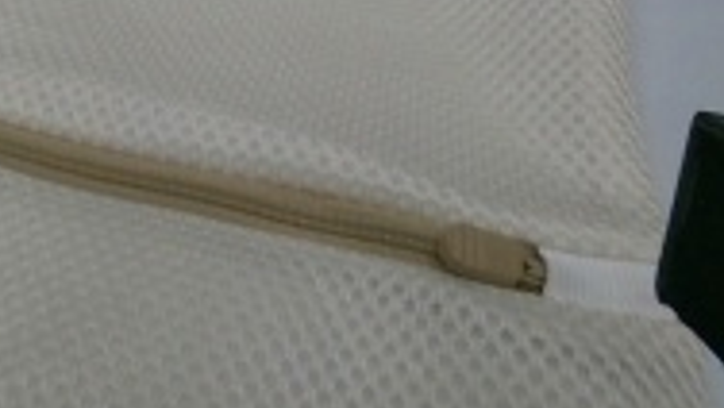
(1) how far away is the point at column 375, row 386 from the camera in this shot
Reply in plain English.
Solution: Estimated at 172 millimetres.
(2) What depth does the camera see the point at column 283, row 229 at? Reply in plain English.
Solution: Around 186 millimetres.
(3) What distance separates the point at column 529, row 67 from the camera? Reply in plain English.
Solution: Maybe 227 millimetres.
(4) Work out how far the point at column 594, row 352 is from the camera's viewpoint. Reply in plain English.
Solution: 182 millimetres or so.
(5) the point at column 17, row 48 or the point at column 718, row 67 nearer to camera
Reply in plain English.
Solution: the point at column 17, row 48
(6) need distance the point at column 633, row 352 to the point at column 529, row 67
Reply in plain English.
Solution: ~78 millimetres
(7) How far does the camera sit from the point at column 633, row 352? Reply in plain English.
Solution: Approximately 183 millimetres.
